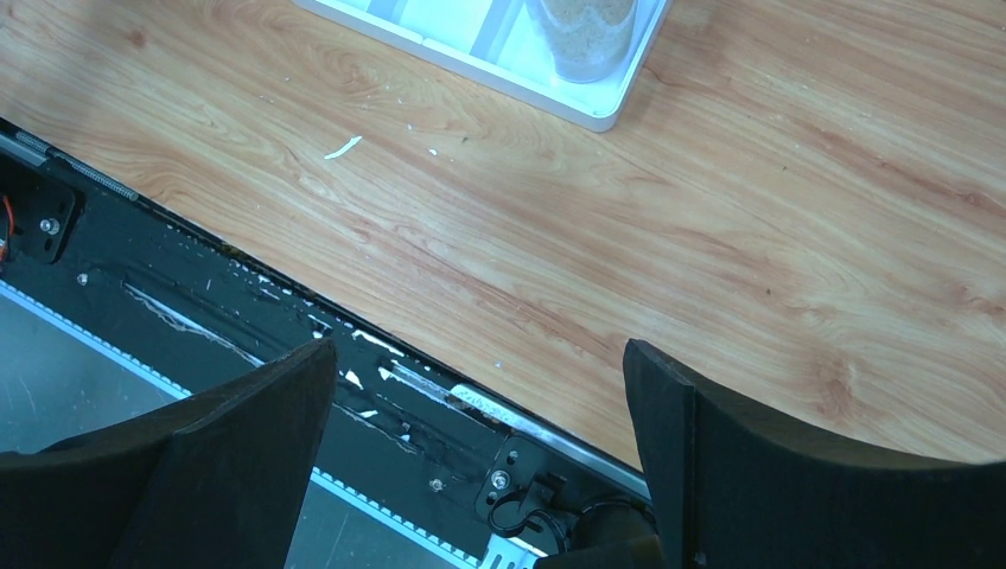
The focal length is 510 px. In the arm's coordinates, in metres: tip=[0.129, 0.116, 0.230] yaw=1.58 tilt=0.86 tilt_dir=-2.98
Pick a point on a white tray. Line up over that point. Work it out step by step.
White tray: at (472, 36)
Going straight down, the gripper lands at: (545, 302)
Gap right in the image ≈ -0.052 m
Gap up in the image ≈ 0.190 m
Image right, in the arm's axes = (cos(yaw), sin(yaw)) = (cos(1.58), sin(1.58)) = (-0.009, 1.000)
Image up, in the arm's axes = (-sin(yaw), cos(yaw)) = (-1.000, -0.009)
Move = gap right × image right + gap up × image up = -0.052 × (-0.009, 1.000) + 0.190 × (-1.000, -0.009) = (-0.190, -0.054) m
Goal = tip + move = (0.129, 0.116) + (-0.190, -0.054) = (-0.061, 0.062) m
Distance to move = √((-0.190)² + (-0.054)²) = 0.198 m
Already lined up (within 0.02 m)? 0.198 ≥ 0.02, so no
